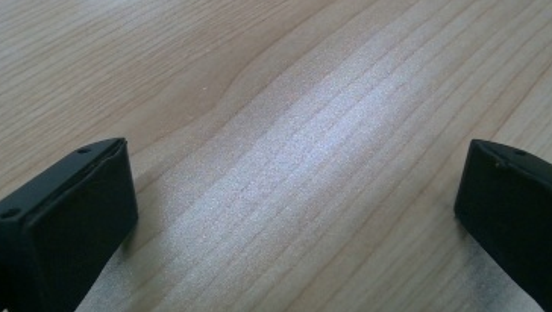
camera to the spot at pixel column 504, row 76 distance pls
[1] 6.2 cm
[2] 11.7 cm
2
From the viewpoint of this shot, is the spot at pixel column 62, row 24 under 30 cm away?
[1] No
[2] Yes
2
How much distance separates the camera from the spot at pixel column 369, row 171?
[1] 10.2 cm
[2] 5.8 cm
1
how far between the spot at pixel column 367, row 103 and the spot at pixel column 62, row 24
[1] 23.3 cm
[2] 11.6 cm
2
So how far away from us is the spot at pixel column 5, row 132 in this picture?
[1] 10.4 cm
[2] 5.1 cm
1
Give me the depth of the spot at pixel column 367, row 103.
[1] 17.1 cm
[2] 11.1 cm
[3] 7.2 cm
2
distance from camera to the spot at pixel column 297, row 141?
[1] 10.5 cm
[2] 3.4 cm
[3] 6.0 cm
1
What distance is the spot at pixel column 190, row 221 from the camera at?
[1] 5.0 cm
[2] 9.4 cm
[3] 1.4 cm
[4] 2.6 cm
2
